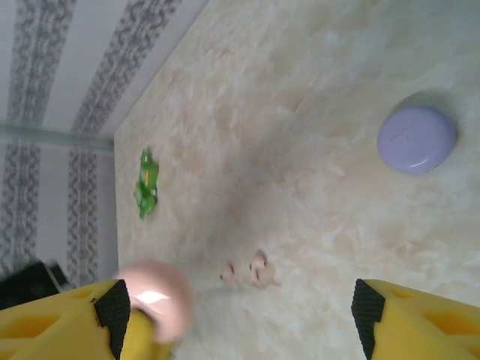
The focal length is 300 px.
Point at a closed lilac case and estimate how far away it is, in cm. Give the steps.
Pixel: (417, 138)
Edge pixels: (392, 114), (441, 163)
Apparent span = √((441 − 392)² + (163 − 114)²) = 69 px
Real span ≈ 4.8 cm
Depth = focal length × real span / apparent span = 300 × 4.8 / 69 = 20.9 cm
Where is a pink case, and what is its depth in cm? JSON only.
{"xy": [154, 300], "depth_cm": 15.7}
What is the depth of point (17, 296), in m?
0.19
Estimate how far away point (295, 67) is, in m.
0.32
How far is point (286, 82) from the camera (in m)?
0.33
